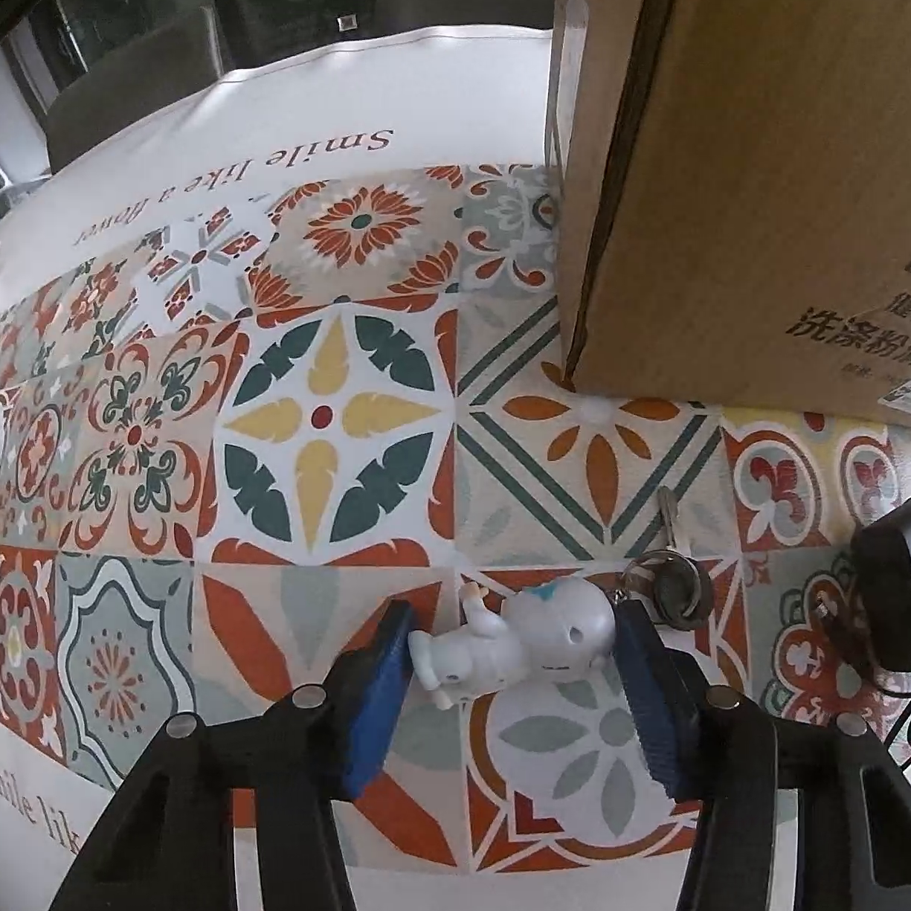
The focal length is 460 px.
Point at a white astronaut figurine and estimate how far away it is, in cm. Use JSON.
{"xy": [555, 628], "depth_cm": 10.1}
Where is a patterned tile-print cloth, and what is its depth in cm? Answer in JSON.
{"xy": [274, 417], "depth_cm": 14.2}
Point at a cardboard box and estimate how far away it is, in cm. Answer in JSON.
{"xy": [839, 202], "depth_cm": 5.7}
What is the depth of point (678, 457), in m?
0.143
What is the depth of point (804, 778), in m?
0.057
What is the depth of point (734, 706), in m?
0.068
